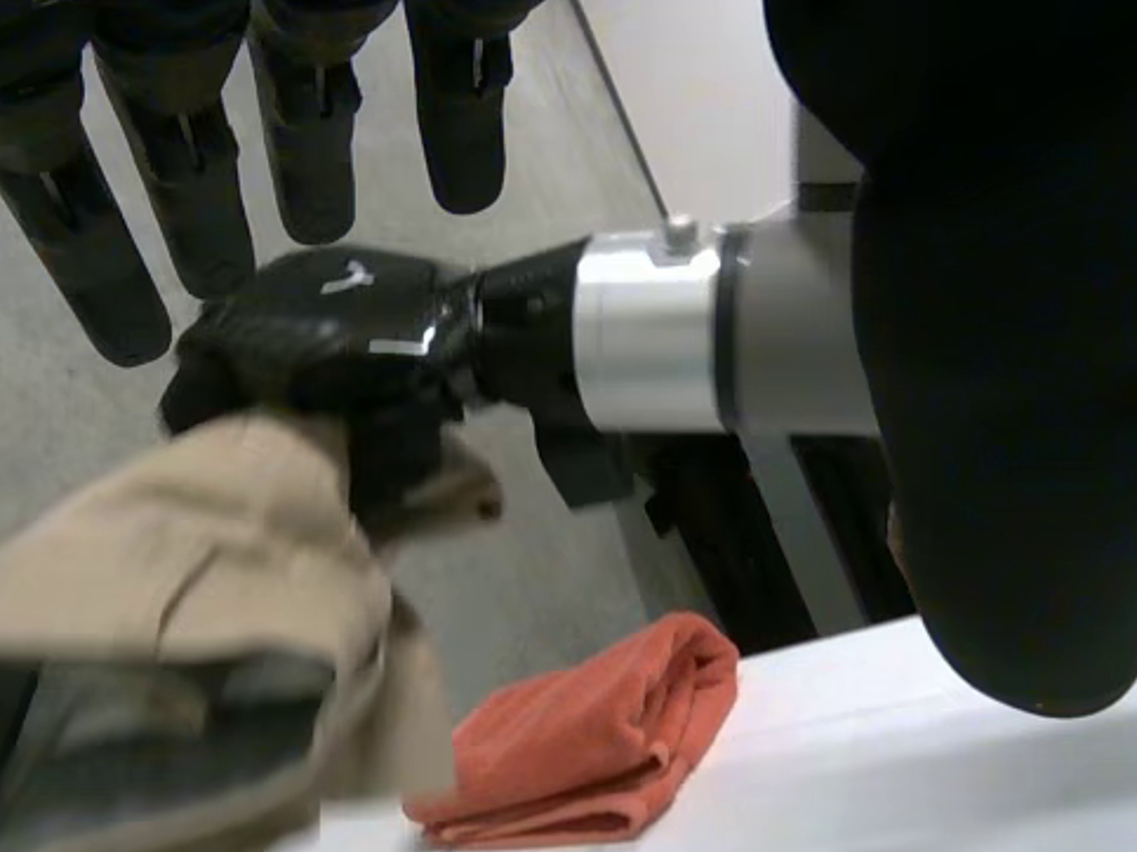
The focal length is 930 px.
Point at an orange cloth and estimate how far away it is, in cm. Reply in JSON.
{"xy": [584, 735], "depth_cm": 58.8}
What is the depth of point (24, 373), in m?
0.793
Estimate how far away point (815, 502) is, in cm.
165.1
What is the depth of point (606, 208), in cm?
221.6
